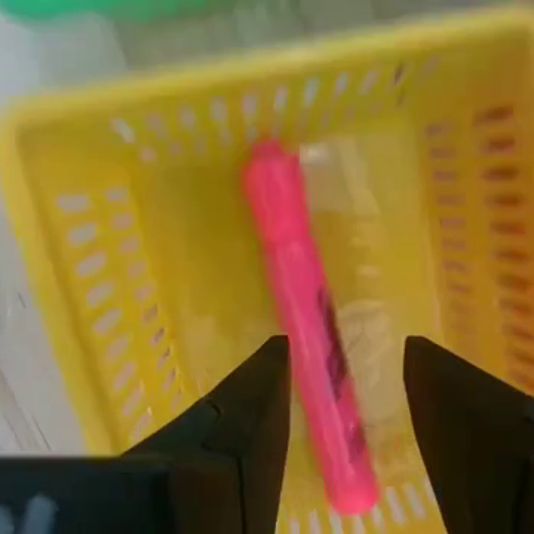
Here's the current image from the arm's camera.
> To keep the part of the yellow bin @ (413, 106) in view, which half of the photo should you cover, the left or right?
left
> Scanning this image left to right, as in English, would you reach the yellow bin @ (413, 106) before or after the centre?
after
